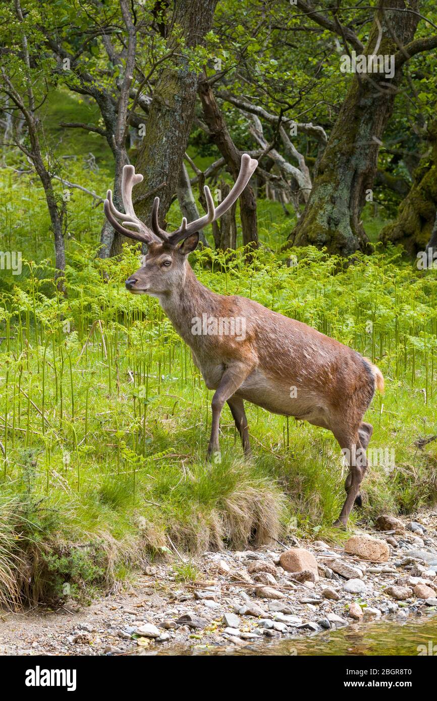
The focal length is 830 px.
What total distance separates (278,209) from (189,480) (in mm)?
16119

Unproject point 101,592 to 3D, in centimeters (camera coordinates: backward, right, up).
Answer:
(-545, -77, -160)

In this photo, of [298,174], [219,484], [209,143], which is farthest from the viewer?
[209,143]

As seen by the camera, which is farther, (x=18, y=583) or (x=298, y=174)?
(x=298, y=174)

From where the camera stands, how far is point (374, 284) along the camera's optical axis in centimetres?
1000

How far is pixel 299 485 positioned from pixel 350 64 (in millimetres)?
9669

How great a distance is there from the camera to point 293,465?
23.4 feet

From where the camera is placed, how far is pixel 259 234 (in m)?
17.2

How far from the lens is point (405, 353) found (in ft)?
29.7

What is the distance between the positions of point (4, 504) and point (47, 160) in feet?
28.2

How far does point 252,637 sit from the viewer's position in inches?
202

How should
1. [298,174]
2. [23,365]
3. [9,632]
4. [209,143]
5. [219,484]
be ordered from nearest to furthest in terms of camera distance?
[9,632] → [219,484] → [23,365] → [298,174] → [209,143]

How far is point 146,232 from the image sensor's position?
6793mm

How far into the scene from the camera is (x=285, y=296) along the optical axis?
9203 mm

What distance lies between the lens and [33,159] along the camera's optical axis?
10.7 metres

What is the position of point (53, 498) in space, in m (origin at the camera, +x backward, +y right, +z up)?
(-5.59, -1.12, -1.00)

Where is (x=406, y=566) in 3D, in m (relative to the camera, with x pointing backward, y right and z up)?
(-6.51, 1.49, -1.70)

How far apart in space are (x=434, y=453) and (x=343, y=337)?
147 centimetres

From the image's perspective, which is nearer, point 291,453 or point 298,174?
point 291,453

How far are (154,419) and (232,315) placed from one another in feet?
4.01

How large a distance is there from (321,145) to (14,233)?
24.0 feet

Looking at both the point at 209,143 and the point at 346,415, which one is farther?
the point at 209,143

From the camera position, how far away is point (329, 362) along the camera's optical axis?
6.88 meters
